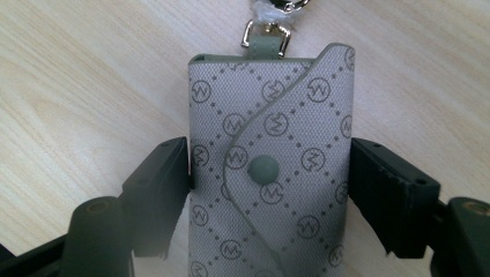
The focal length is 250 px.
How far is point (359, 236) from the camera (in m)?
0.117
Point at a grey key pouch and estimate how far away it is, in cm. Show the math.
Location: (272, 172)
Endpoints: (191, 160), (348, 160)
Span in the image = 348 − 191 = 157 px
Real span ≈ 5.4 cm
Distance = focal length × real span ÷ span in the image = 250 × 5.4 ÷ 157 = 8.6 cm
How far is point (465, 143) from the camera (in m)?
0.109
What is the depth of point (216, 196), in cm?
9.6
